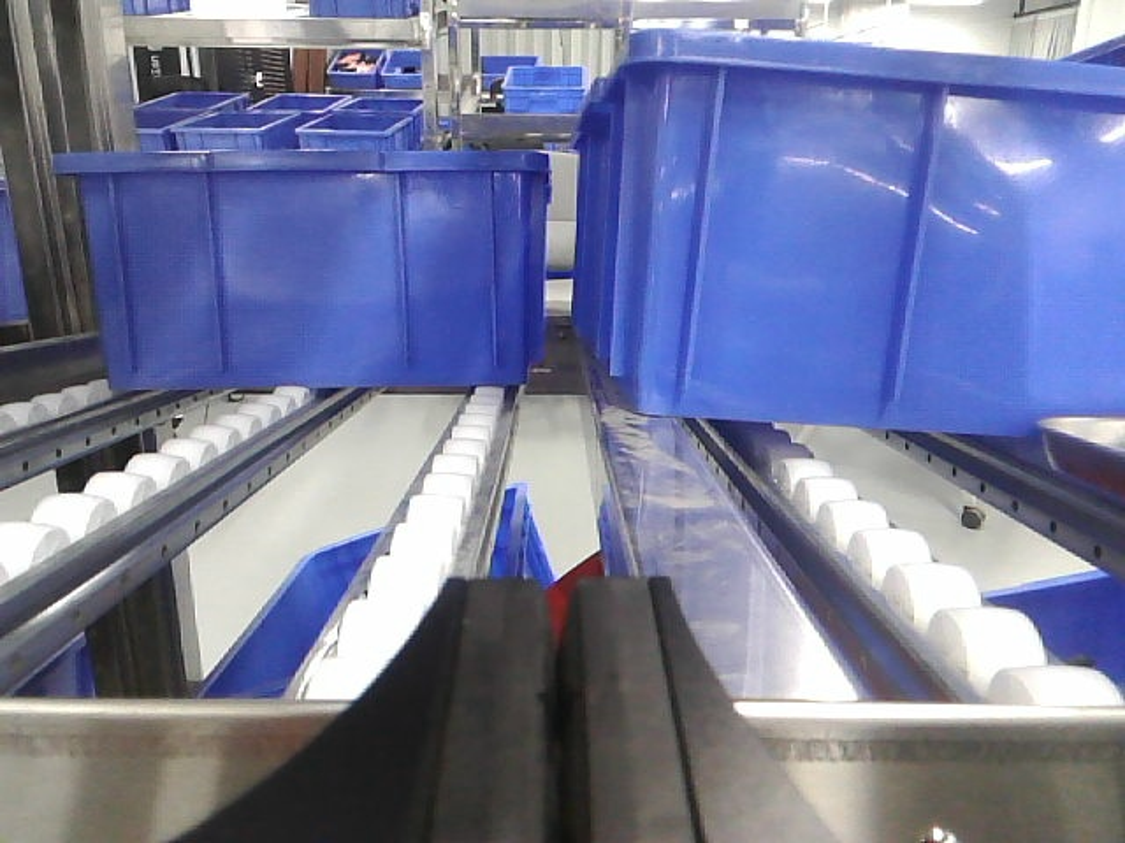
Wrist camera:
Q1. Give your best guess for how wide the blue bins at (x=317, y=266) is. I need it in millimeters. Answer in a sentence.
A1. The physical width of the blue bins at (x=317, y=266) comes out to 168 mm.

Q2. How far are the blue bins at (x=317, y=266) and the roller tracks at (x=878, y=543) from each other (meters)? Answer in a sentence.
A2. The blue bins at (x=317, y=266) and the roller tracks at (x=878, y=543) sit about 0.431 m from each other.

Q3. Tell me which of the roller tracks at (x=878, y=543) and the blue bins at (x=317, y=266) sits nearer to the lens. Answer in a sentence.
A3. Of the roller tracks at (x=878, y=543) and the blue bins at (x=317, y=266), the lower depth value goes to the roller tracks.

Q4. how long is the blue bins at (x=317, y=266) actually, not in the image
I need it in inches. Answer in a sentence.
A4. The maximum extent of the blue bins at (x=317, y=266) is roughly 12.6 in.

